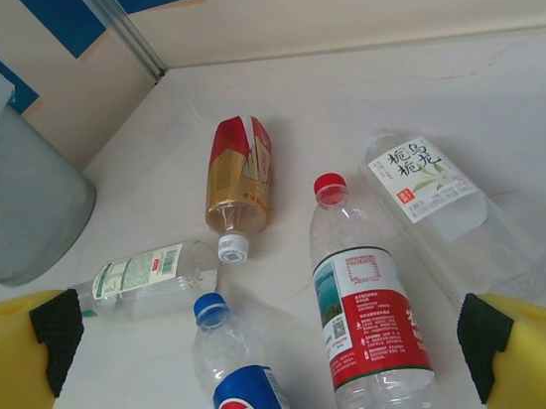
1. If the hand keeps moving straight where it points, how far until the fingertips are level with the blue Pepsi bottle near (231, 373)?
4.5 inches
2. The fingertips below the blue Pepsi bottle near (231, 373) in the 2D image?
no
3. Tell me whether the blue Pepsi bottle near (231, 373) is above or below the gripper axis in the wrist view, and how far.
down: 7.3 inches
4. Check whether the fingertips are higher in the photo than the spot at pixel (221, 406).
yes
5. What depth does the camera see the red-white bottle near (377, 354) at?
9.6 inches
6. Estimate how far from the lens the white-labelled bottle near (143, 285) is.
14.8 inches
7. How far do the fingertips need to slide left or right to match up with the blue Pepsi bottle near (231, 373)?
left: 1.0 inches
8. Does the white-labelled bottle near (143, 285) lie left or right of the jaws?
left
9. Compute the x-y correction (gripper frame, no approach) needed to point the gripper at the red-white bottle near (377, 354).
right: 2.7 inches; down: 5.5 inches
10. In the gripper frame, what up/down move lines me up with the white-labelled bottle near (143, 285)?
down: 7.7 inches
